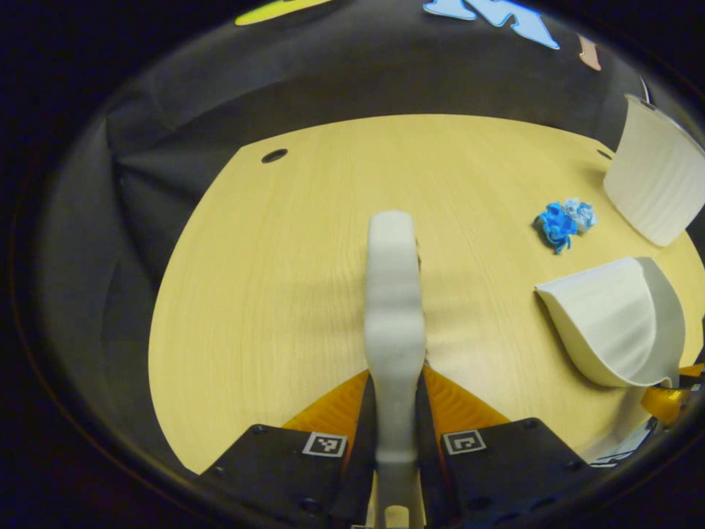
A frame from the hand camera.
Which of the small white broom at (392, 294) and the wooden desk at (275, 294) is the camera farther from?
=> the wooden desk
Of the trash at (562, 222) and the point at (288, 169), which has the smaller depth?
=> the trash at (562, 222)
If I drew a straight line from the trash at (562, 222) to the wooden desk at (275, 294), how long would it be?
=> 32.1 cm
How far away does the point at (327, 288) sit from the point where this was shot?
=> 21.7 cm
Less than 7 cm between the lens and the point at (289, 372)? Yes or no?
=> no
